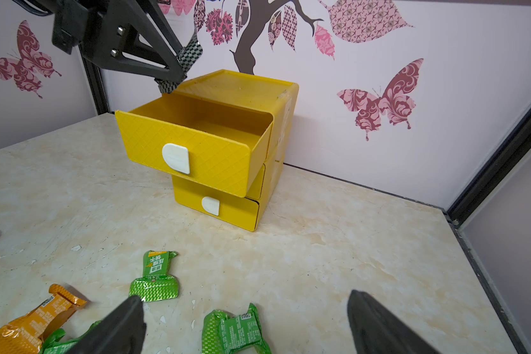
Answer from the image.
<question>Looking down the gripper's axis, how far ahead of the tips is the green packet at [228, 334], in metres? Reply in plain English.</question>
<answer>The fingertips would draw level with the green packet at [228, 334] after a forward move of 0.099 m.</answer>
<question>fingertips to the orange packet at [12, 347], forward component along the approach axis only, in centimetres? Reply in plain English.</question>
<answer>Measured along the approach axis, the fingertips are short of the orange packet at [12, 347] by 7.6 cm.</answer>
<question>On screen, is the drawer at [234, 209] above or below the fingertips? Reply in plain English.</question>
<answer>In the image, the drawer at [234, 209] is above the fingertips.</answer>
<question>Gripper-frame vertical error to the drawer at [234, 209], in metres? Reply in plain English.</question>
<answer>The up/down offset of the drawer at [234, 209] from the tool axis, in gripper coordinates, is 0.134 m down.</answer>
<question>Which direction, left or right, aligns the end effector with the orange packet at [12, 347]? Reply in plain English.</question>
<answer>For alignment with the orange packet at [12, 347], the direction of travel is left.</answer>
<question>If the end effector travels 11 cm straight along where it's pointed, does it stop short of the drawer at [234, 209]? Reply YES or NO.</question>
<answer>YES</answer>
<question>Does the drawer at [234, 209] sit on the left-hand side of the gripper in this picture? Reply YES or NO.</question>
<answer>YES</answer>
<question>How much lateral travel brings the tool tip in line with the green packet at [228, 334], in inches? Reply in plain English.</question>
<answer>To line the gripper up with the green packet at [228, 334], it needs to move 1.0 in left.</answer>
